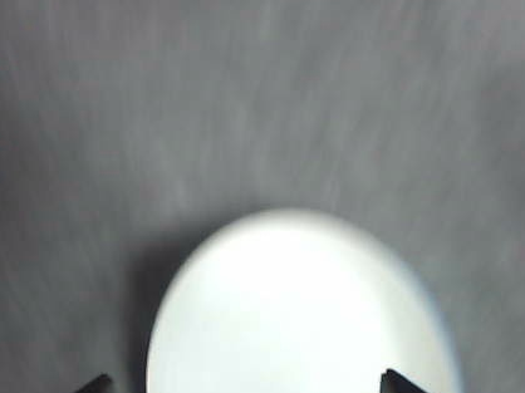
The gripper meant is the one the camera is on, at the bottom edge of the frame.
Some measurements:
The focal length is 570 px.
Prompt: Give me the fingertip distance to the white plate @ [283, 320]. Give it in inches. Tell me briefly.
Response: Roughly 9.6 inches.

